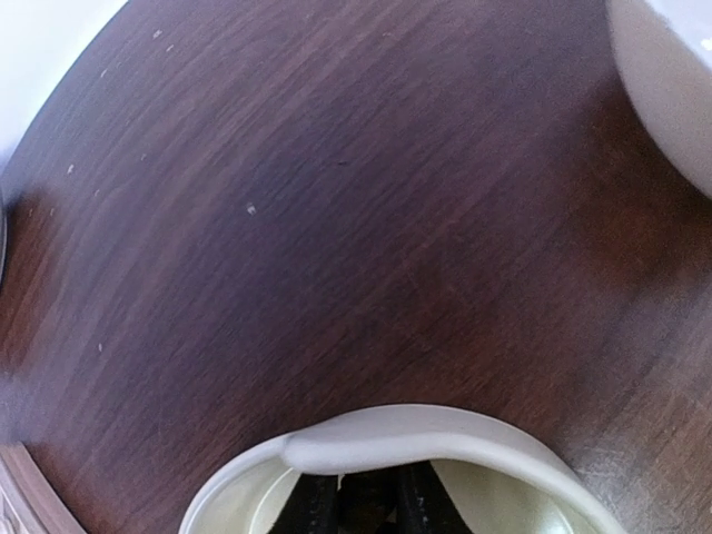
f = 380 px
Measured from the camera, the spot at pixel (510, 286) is 107 mm away.
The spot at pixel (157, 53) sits 200 mm from the camera.
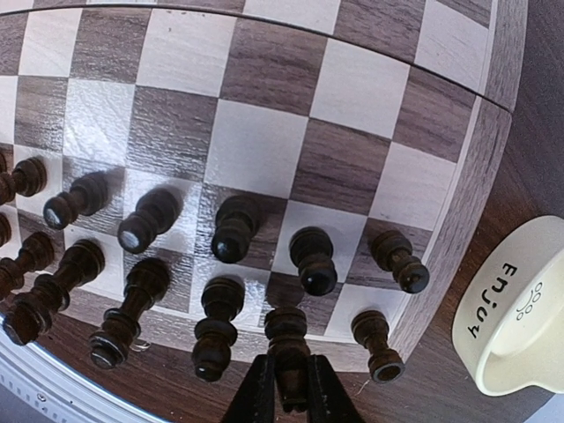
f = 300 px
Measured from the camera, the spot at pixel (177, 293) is 116 mm away.
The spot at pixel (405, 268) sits 91 mm from the camera.
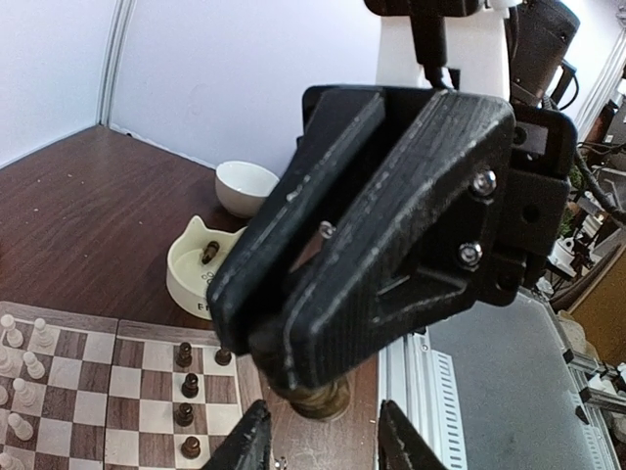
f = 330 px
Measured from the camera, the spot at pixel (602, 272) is 2086 mm away.
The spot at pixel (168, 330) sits 301 mm from the camera.
